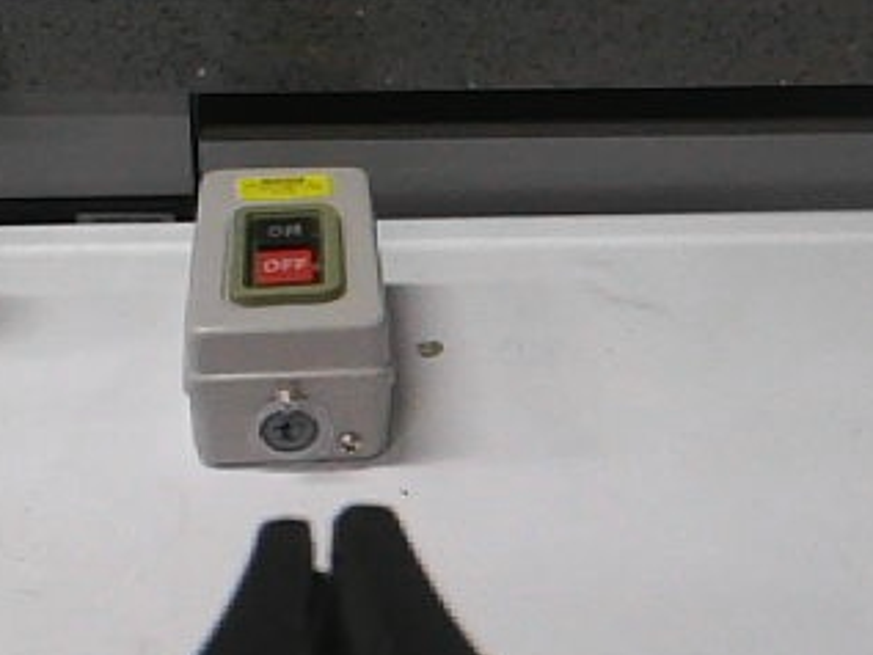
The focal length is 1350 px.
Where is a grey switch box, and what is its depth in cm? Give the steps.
Position in the image: (287, 312)
Edge pixels: (188, 316), (386, 316)
Size in the image = 386 − 188 = 198 px
Physical size ≈ 5.5 cm
Distance = focal length × physical size ÷ size in the image = 1350 × 5.5 ÷ 198 = 37.5 cm
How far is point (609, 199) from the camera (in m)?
0.53
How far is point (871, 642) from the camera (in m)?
0.33
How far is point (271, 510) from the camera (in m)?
0.38
